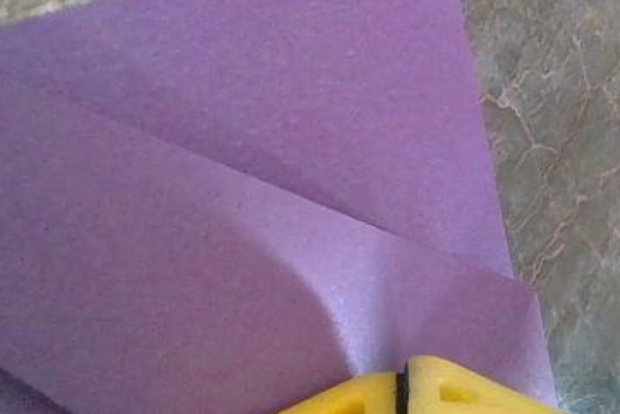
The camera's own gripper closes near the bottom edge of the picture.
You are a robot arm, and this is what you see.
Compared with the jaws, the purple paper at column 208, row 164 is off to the left.
